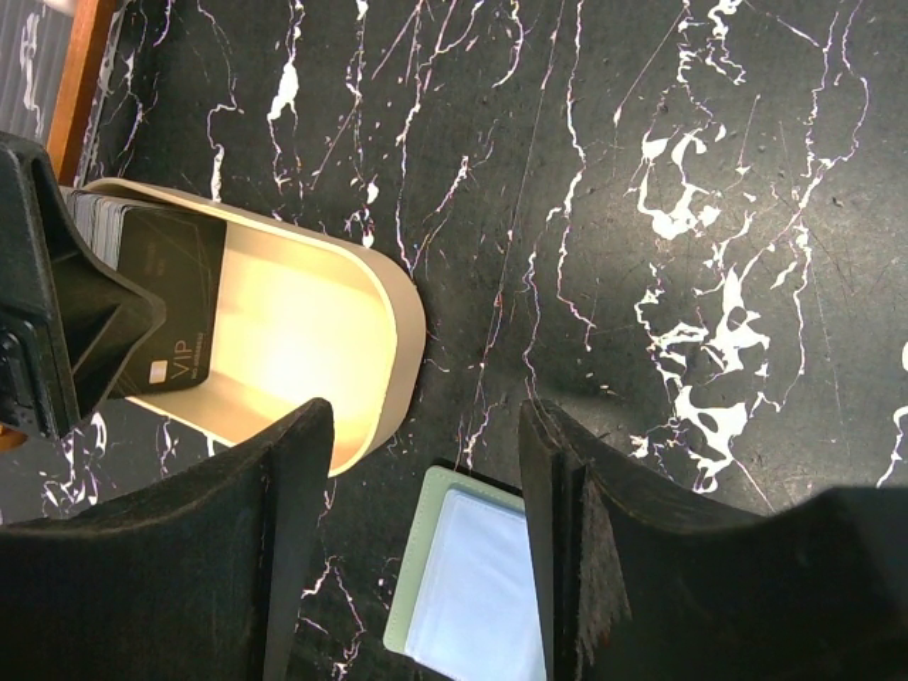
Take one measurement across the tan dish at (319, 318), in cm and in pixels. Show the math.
True size ≈ 10.3 cm
Edge pixels: (206, 434), (270, 219)
Apparent size = sqrt((270 - 206)^2 + (434 - 219)^2) = 224 px
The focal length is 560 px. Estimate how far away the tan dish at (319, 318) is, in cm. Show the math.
Depth = focal length * true size / apparent size = 560 * 10.3 / 224 = 25.8 cm
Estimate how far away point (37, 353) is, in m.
0.170
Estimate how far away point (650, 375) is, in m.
0.230
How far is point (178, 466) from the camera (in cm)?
32.1
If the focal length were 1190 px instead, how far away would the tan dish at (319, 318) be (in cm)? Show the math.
Depth = focal length * true size / apparent size = 1190 * 10.3 / 224 = 54.7 cm
